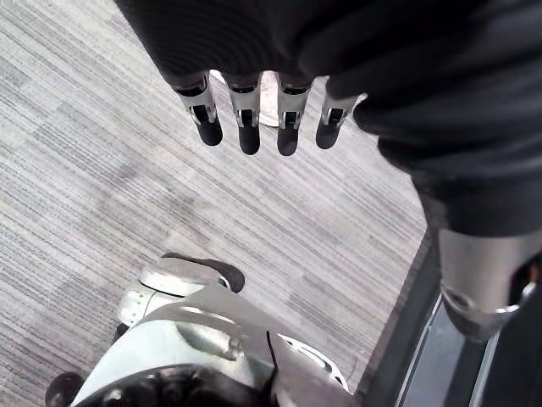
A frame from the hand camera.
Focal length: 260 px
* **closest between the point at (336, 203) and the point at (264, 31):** the point at (264, 31)
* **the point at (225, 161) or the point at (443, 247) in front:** the point at (443, 247)
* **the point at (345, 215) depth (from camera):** 25.8 in
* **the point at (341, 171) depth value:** 26.6 in
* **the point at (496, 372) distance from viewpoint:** 21.2 in
